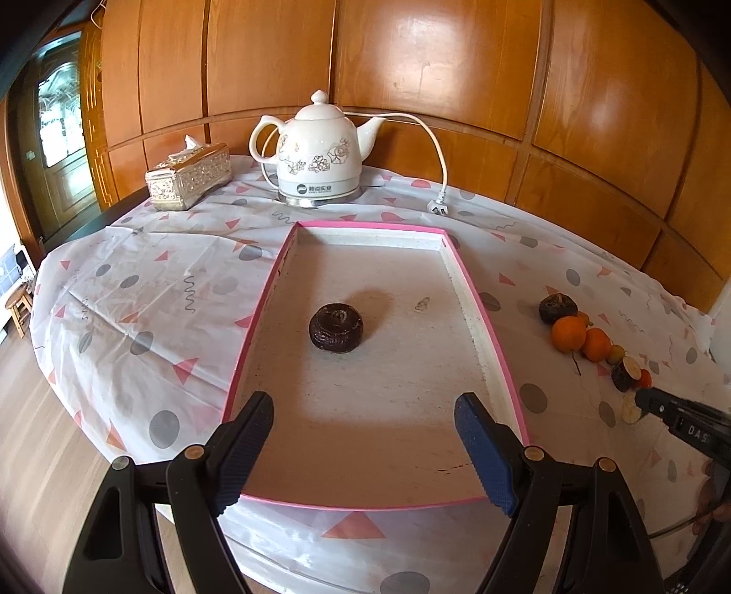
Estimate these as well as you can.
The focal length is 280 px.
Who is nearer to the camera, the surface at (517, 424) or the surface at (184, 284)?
surface at (517, 424)
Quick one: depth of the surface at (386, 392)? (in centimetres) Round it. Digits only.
20
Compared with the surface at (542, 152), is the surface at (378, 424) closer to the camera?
yes
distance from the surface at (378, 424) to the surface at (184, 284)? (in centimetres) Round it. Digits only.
26
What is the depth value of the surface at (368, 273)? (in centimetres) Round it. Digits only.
30
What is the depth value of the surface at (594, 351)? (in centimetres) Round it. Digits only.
23
